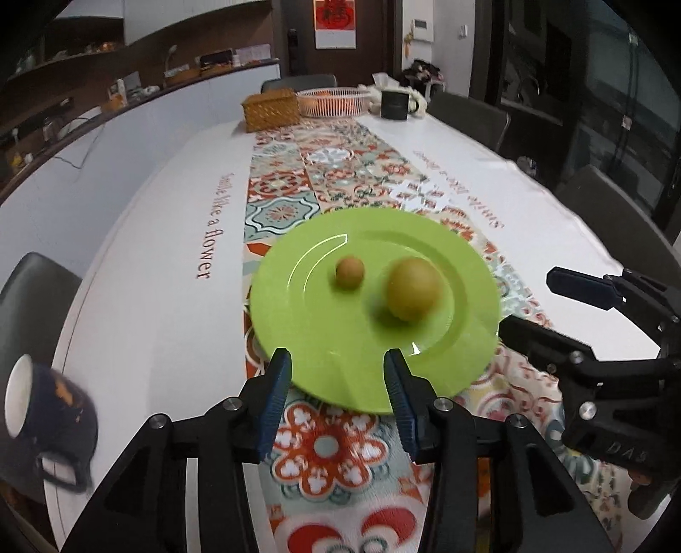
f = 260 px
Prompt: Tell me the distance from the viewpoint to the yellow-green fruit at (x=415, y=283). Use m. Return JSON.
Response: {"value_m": 0.179}

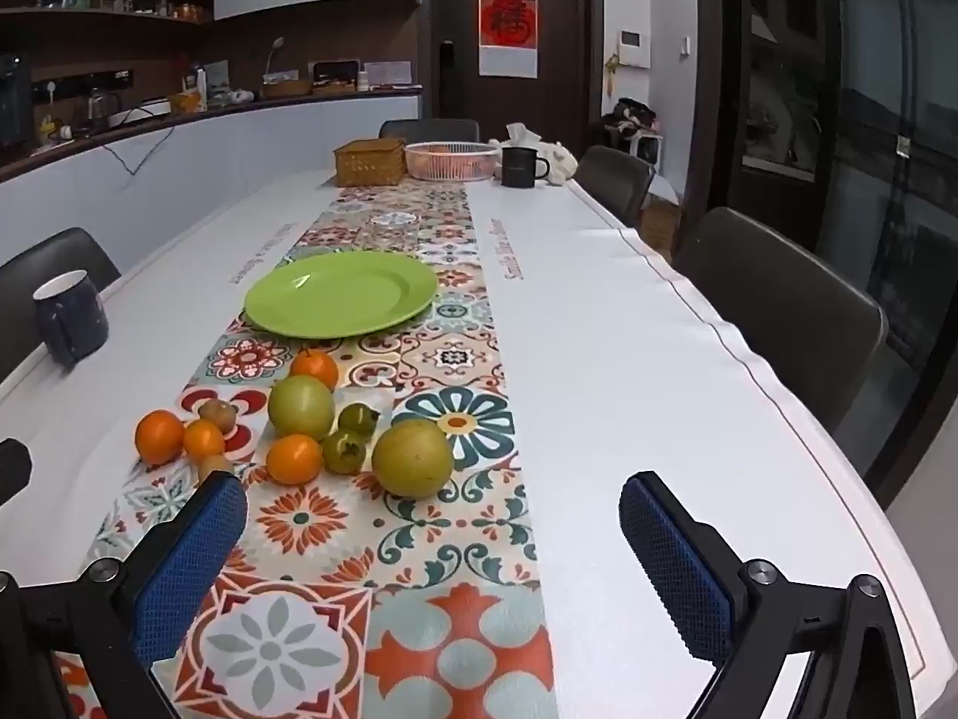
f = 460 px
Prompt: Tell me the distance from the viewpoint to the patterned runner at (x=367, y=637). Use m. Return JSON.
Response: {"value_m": 0.193}

